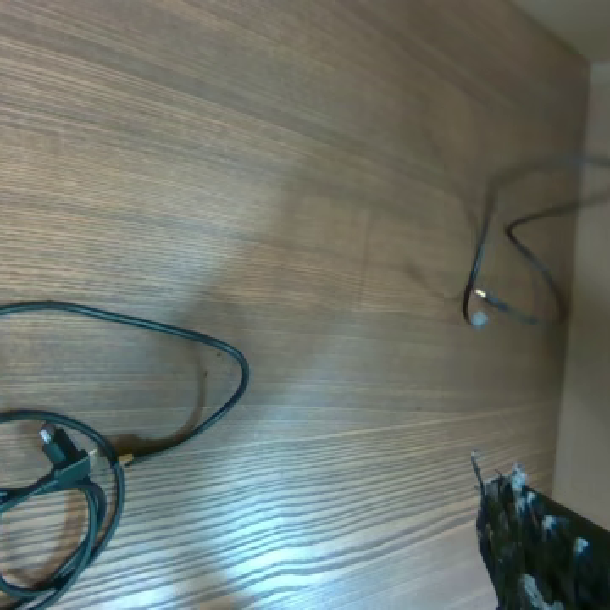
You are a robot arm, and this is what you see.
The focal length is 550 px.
Operator: What is the distance that the fingertips are from the black plug at pixel 70,460? Measure in millimeters.
Robot: about 286 mm
